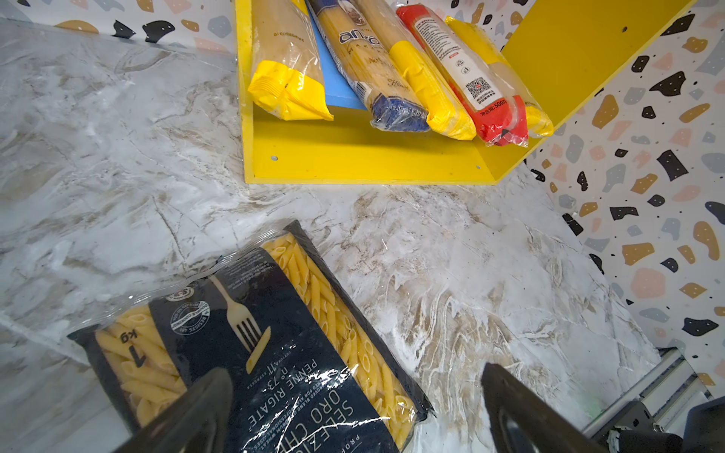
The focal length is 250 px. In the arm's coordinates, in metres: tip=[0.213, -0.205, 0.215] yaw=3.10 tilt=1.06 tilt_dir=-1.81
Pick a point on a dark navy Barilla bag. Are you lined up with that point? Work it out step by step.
Dark navy Barilla bag: at (275, 353)
Spot straight below the gripper: (295, 401)
Gap right in the picture ≈ -0.022 m
Gap up in the picture ≈ 0.034 m
Picture right, in the arm's axes = (cos(yaw), sin(yaw)) = (cos(3.10), sin(3.10)) = (-0.999, 0.042)
Picture up, in the arm's axes = (-sin(yaw), cos(yaw)) = (-0.042, -0.999)
Move = gap right * picture right + gap up * picture up = -0.022 * (-0.999, 0.042) + 0.034 * (-0.042, -0.999) = (0.021, -0.035) m
Goal = tip + move = (0.213, -0.205) + (0.021, -0.035) = (0.234, -0.240) m
Distance to move = sqrt(0.021^2 + (-0.035)^2) = 0.041 m
Lined up (within 0.02 m)? 0.041 >= 0.02, so no
